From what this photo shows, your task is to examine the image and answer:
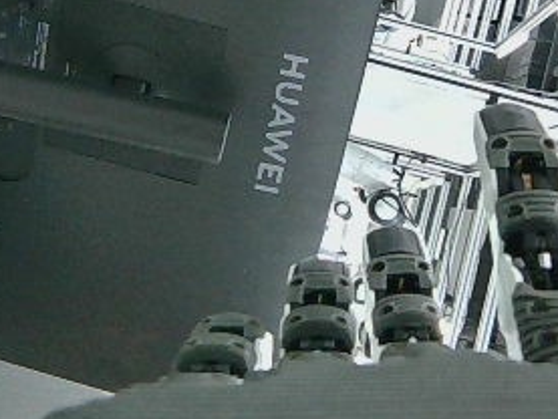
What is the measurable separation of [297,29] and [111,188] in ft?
0.607

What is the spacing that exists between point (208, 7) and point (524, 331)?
502 mm

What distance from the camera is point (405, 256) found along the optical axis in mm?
227

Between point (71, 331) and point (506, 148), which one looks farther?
point (71, 331)

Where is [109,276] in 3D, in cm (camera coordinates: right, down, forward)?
(-12.8, 5.1, 72.8)

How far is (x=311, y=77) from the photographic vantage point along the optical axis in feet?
2.130

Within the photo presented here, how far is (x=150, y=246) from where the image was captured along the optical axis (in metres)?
0.713

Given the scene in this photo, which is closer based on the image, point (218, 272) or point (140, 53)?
point (140, 53)

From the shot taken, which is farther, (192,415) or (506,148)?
(506,148)

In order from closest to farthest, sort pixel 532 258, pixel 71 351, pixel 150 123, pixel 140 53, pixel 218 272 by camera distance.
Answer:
1. pixel 532 258
2. pixel 150 123
3. pixel 140 53
4. pixel 218 272
5. pixel 71 351

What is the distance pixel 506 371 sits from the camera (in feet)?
0.315

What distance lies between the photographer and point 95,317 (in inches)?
29.25

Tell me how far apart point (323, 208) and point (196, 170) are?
0.096 metres

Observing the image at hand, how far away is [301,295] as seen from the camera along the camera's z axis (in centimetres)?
22.7

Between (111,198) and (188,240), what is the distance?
0.065m

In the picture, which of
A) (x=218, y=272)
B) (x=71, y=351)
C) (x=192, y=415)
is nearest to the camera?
(x=192, y=415)

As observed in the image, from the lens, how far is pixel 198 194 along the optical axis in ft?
2.269

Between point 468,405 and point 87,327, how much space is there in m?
0.683

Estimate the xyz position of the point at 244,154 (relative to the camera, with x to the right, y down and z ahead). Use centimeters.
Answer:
(-2.5, -4.0, 67.6)

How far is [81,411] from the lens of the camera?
95 mm

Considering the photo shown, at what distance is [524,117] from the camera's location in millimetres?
227

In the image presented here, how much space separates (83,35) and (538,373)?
61.2cm

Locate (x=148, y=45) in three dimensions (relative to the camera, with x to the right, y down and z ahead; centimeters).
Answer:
(-9.2, -11.6, 66.1)
